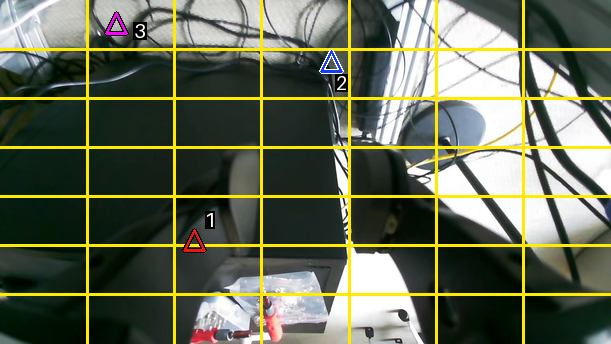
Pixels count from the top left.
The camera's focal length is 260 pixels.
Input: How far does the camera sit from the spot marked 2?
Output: Its depth is about 0.578 m.
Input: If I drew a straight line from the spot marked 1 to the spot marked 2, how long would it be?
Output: I'd say 0.576 m.
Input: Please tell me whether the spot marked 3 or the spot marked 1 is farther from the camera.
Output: The spot marked 3 lies farther out.
